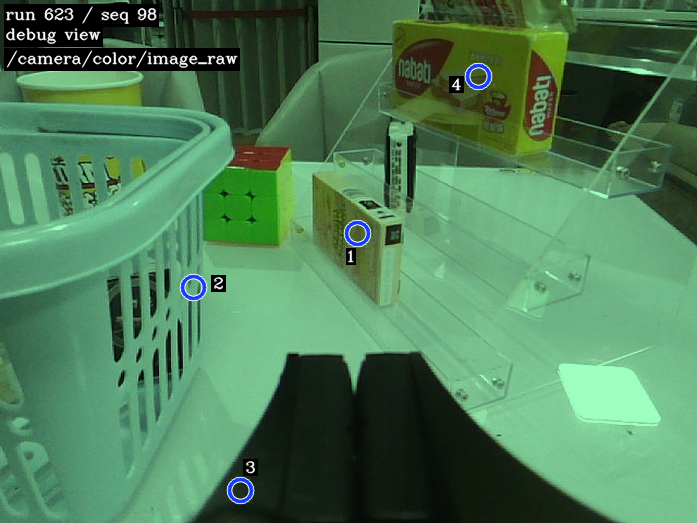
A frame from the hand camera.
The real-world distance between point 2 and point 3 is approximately 30.1 centimetres.
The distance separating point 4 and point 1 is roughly 17.4 centimetres.
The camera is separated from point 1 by 51.2 centimetres.
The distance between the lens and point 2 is 36.0 centimetres.
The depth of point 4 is 45.5 centimetres.
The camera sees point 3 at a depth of 7.2 centimetres.
